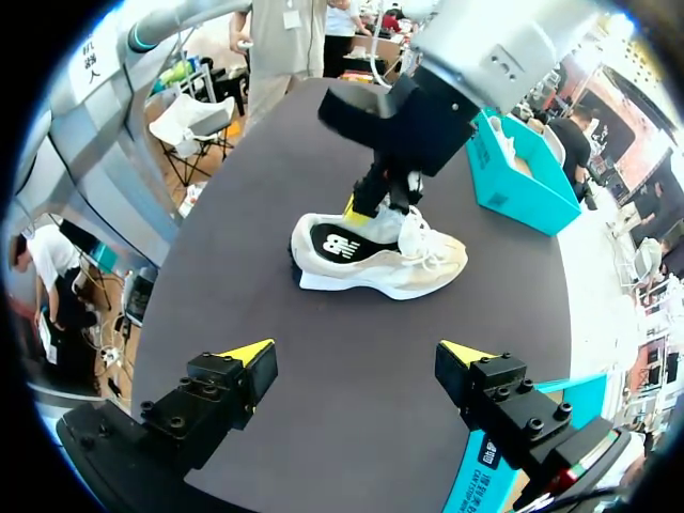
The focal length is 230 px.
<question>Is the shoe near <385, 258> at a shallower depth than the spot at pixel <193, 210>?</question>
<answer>yep</answer>
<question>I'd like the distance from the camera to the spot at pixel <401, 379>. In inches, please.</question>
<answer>~12.2 in</answer>
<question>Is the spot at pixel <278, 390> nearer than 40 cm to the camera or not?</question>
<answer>yep</answer>
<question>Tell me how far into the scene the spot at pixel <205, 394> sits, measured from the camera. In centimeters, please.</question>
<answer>~5.1 cm</answer>
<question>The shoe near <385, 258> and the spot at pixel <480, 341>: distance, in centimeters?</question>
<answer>~24.7 cm</answer>
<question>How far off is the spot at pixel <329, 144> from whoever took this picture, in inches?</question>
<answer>~20.0 in</answer>
